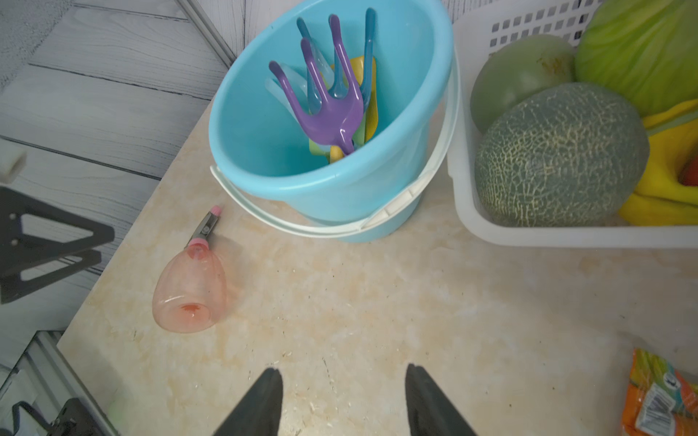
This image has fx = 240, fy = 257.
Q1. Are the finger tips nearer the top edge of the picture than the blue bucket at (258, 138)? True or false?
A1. False

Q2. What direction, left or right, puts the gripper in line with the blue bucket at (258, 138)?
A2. Left

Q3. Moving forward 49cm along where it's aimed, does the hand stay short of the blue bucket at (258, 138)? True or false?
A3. False

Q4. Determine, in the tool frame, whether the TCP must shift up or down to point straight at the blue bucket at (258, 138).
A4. Up

